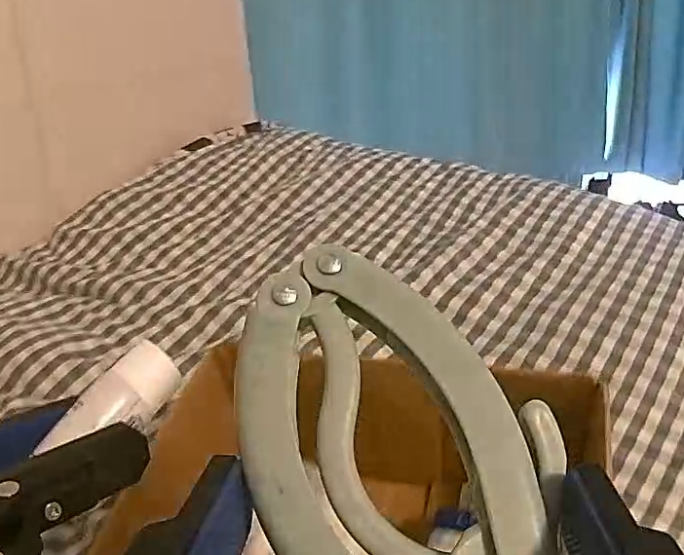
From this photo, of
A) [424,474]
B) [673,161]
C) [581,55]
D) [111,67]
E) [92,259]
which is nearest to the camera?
[424,474]

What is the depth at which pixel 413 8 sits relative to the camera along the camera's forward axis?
115.4cm

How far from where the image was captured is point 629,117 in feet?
6.722

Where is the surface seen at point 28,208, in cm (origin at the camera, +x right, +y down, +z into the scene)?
(-38.6, -8.8, 66.6)

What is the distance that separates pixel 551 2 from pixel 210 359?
158.8cm

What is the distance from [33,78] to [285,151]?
1.135ft

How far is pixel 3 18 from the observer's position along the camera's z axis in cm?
56.4

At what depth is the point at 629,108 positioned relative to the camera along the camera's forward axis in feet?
6.669

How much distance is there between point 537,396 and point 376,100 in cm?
98.5

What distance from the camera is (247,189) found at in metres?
0.713

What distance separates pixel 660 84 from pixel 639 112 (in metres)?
0.144

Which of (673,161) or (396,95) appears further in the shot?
(673,161)

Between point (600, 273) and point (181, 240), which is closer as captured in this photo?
point (600, 273)

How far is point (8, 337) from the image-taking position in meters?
0.480

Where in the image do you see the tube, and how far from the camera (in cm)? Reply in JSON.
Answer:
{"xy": [126, 394], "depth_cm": 16.7}

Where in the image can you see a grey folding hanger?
[486,516]

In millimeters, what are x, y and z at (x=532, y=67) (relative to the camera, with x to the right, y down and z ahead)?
(519, -595, 1552)

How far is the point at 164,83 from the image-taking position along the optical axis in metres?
0.758

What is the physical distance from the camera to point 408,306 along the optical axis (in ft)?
0.419
